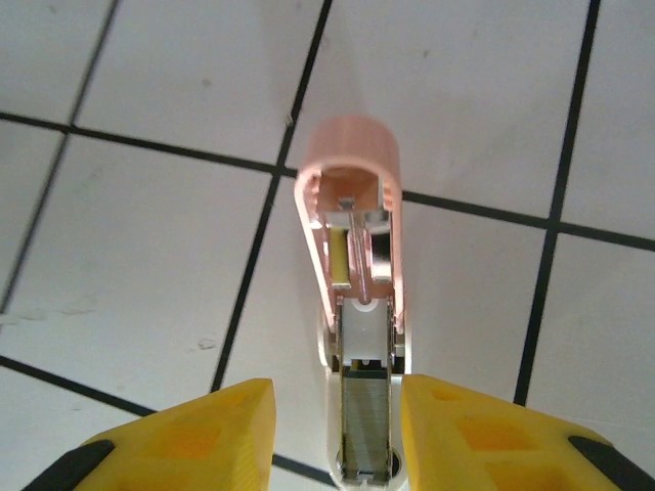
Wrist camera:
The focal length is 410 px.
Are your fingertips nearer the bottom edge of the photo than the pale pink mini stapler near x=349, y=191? Yes.
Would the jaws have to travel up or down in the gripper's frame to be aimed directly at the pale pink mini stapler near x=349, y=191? In the gripper's frame, pointing straight at the pale pink mini stapler near x=349, y=191 requires the gripper to move up.
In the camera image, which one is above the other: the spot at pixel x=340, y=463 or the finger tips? The finger tips appear above the spot at pixel x=340, y=463 in the camera image.
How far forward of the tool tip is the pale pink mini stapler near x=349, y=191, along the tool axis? The pale pink mini stapler near x=349, y=191 is 0.014 m ahead.
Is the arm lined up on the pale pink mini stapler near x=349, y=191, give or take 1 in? No
